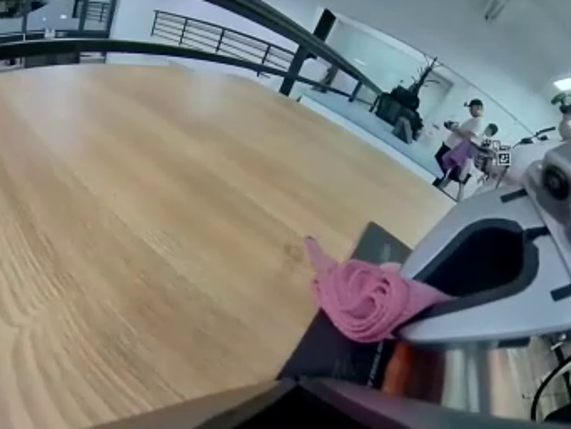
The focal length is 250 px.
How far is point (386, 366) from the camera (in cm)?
14.1
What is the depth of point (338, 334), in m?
0.144
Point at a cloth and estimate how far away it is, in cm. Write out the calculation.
Pixel: (359, 296)
Edge pixels: (356, 341), (379, 264)
Size in the image = sqrt((379 - 356)^2 + (341 - 264)^2) = 80 px
True size: about 4.4 cm
Depth = focal length * true size / size in the image = 250 * 4.4 / 80 = 13.8 cm
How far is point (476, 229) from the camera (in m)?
0.129
